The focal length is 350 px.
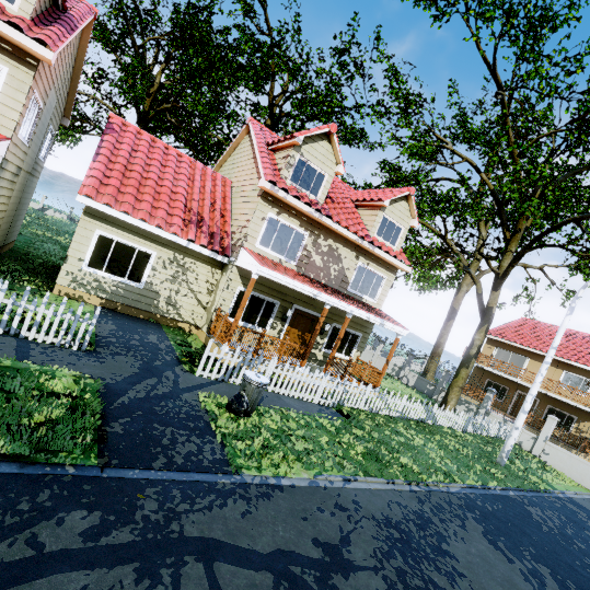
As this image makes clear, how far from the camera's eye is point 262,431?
769cm

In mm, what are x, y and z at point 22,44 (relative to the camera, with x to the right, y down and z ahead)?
(-6694, -6131, 8541)

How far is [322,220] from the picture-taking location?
1395 cm

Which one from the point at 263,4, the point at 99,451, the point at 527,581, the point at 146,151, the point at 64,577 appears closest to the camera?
the point at 64,577

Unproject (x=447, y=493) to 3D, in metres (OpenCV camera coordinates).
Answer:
(3.98, 5.21, 9.19)

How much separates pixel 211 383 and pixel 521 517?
9.26 meters

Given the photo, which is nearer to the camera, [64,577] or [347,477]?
[64,577]

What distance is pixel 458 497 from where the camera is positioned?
9182 mm

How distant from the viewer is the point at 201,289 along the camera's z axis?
44.2 feet

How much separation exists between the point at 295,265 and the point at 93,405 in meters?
9.58

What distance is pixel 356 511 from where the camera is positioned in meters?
6.37

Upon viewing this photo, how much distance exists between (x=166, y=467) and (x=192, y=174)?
12.3 meters

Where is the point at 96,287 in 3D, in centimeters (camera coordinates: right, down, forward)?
(-671, -25, 1160)

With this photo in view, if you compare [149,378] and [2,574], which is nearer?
[2,574]

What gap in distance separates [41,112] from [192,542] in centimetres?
1348

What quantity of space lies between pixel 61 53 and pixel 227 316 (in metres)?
9.86

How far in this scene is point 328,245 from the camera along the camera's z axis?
1496cm

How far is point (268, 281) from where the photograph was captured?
45.5ft

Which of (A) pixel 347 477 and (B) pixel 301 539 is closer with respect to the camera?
(B) pixel 301 539

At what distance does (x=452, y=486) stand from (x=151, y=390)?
8533 millimetres

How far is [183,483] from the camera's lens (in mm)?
5143

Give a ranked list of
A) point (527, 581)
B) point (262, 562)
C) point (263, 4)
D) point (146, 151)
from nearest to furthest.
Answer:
point (262, 562), point (527, 581), point (146, 151), point (263, 4)

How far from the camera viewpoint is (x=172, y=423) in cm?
655
